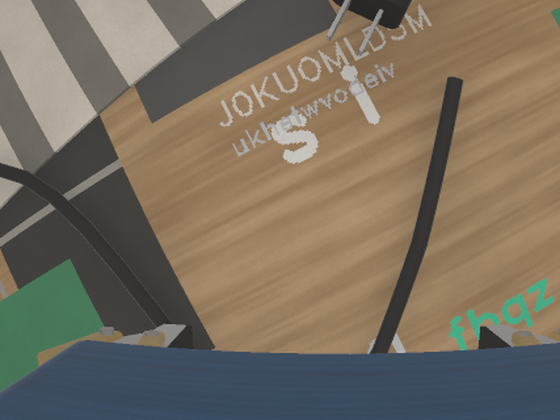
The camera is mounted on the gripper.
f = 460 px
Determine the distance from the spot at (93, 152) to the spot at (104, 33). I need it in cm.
5.2 cm
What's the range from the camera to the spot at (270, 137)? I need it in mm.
175 mm
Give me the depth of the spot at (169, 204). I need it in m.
0.180 m
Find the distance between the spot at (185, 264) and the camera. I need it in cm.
18.1 cm
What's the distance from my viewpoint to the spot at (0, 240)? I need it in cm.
19.0 cm
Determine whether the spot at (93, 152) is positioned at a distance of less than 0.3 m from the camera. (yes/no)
Yes
